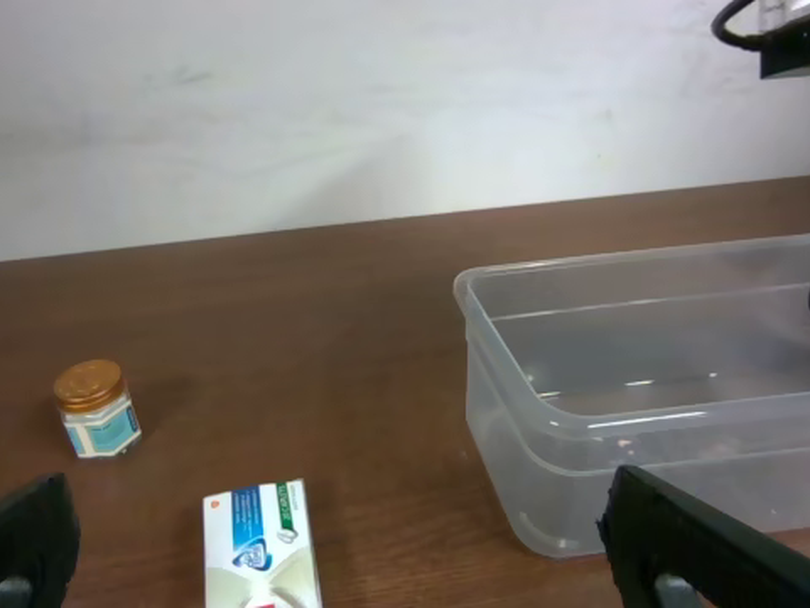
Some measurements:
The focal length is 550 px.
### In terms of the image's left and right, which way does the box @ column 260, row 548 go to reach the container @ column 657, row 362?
Right

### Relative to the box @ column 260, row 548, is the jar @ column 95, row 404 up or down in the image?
Up

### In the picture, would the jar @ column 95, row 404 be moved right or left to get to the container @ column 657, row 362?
Right

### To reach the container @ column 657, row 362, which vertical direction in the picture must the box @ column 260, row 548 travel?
Up

